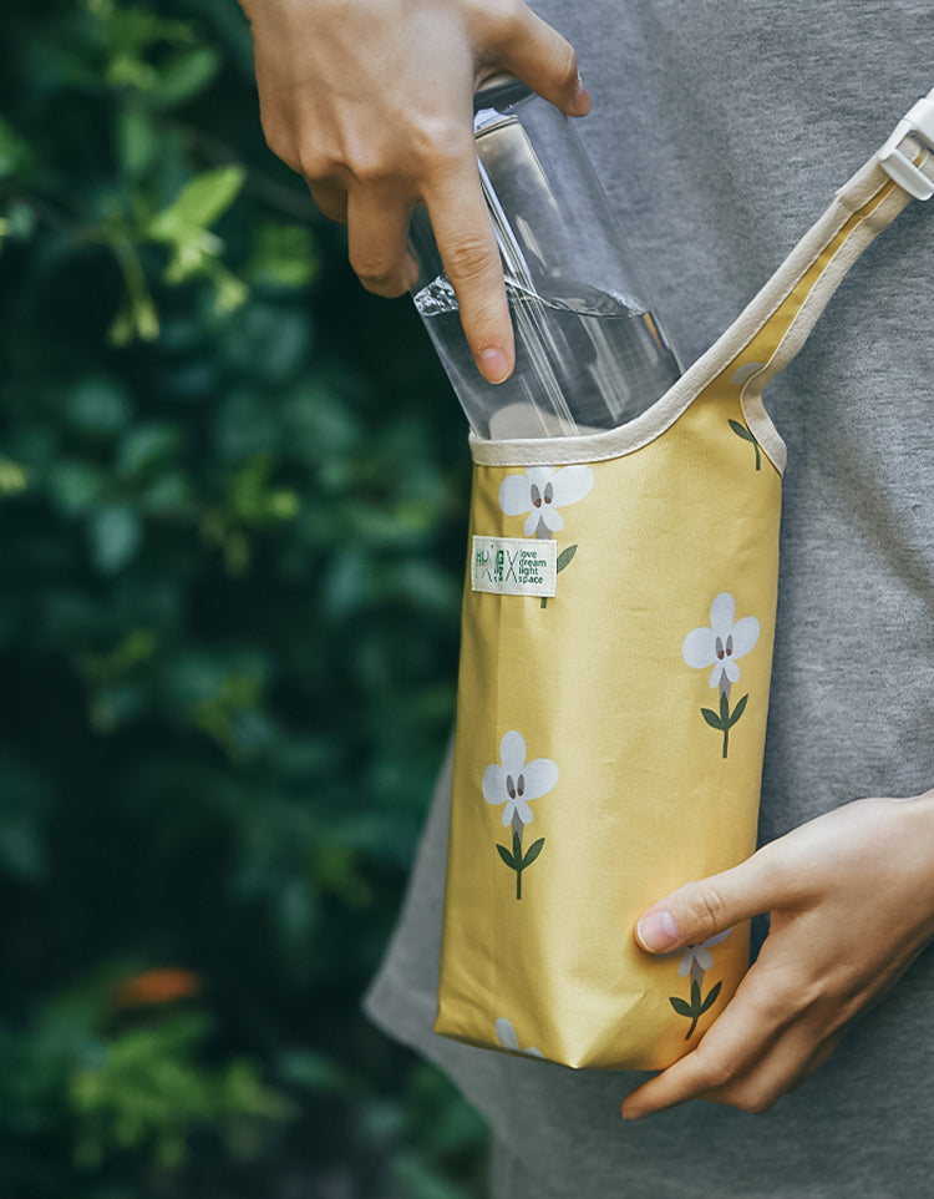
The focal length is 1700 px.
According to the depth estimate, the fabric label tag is 55.4 cm from the camera.
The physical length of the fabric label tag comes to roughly 2.8 cm.
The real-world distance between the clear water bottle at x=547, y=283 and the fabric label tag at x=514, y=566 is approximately 10.3 cm.
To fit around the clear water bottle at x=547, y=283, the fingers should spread 7.5 cm.
